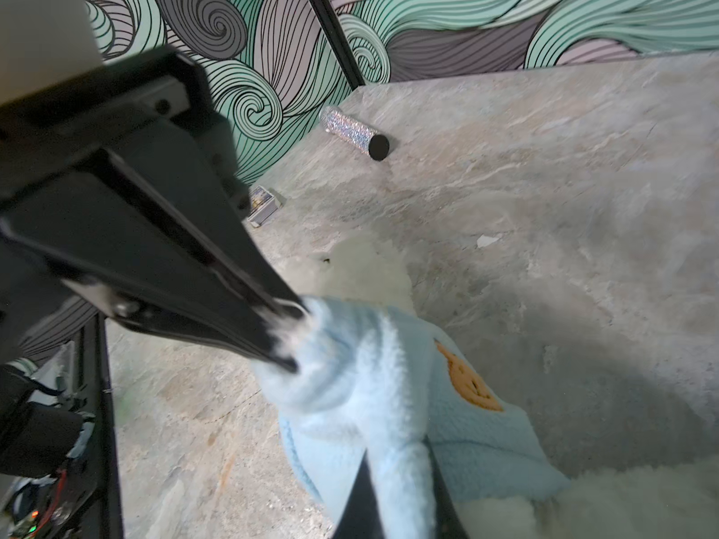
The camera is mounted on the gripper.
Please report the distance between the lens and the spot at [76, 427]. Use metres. ~0.399 m
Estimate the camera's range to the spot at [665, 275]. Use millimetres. ~189 mm
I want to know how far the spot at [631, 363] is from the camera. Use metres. ~0.173 m
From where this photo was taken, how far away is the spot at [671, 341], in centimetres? ~16.8 cm
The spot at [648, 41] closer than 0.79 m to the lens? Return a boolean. True
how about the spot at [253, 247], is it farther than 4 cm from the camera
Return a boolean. True
